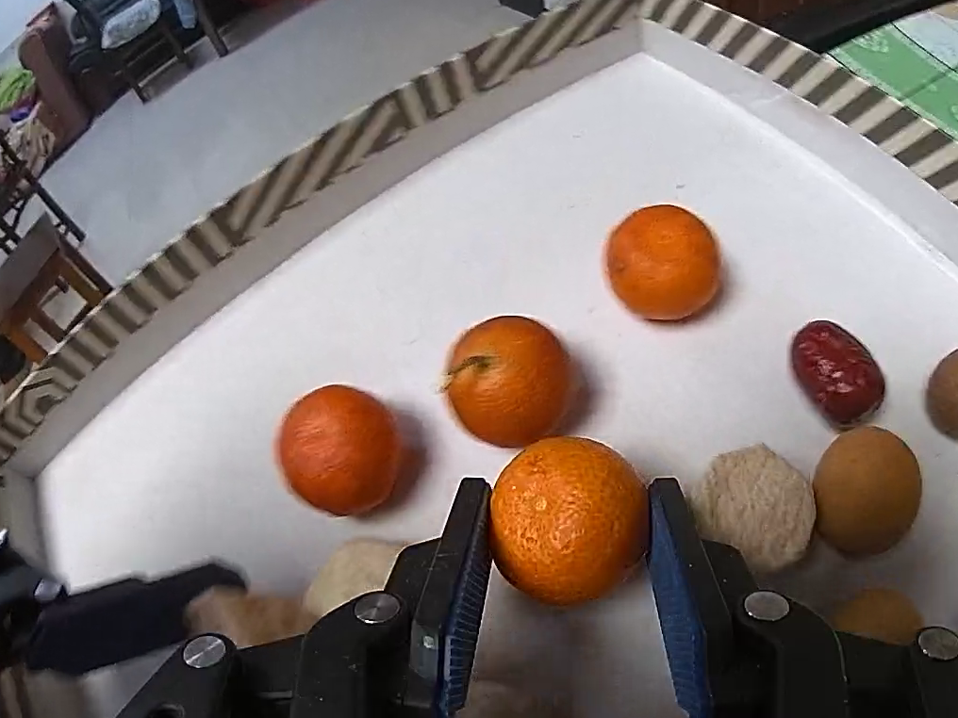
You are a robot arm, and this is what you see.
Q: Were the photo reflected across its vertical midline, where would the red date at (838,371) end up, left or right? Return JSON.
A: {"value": "left"}
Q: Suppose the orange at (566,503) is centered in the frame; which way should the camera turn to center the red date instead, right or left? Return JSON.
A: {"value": "right"}
